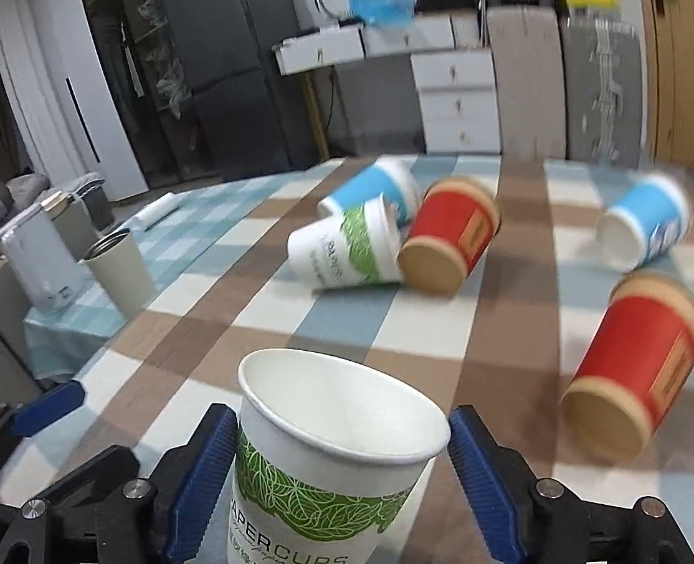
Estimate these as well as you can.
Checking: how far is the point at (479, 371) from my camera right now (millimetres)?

233 mm

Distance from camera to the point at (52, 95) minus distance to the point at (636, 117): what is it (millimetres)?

1053 mm

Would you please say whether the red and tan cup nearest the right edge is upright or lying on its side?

It is lying on its side.

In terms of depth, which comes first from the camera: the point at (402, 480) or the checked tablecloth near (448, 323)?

the point at (402, 480)

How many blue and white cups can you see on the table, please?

Two.

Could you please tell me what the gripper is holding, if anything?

A white and green paper cup.

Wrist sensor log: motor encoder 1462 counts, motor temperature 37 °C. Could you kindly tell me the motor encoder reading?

1462 counts.

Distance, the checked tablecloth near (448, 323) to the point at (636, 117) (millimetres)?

1647 mm

